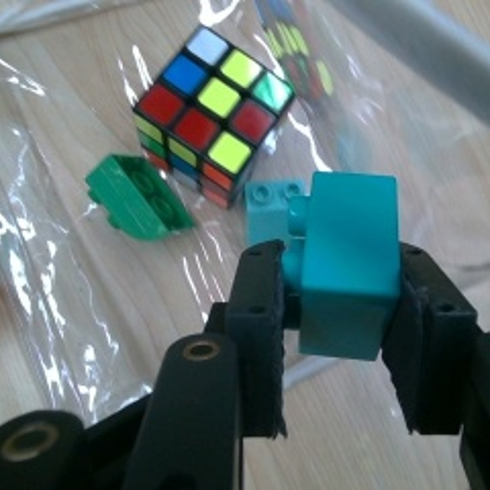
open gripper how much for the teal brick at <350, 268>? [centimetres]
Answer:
2.0cm.
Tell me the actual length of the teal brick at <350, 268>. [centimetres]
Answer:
4.6cm.
